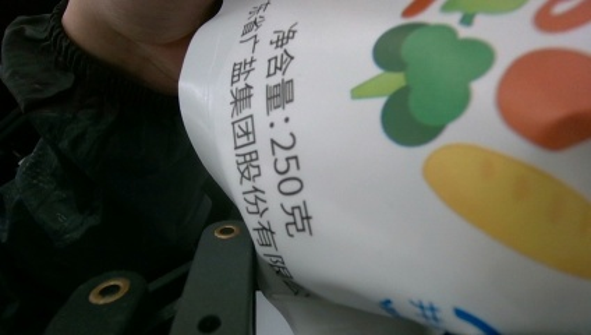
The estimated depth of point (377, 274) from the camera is 0.065 meters.
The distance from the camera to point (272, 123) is 0.071 meters.
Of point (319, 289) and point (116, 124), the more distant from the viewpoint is point (116, 124).
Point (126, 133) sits 0.170 meters from the camera.
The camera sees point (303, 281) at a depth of 0.078 meters.
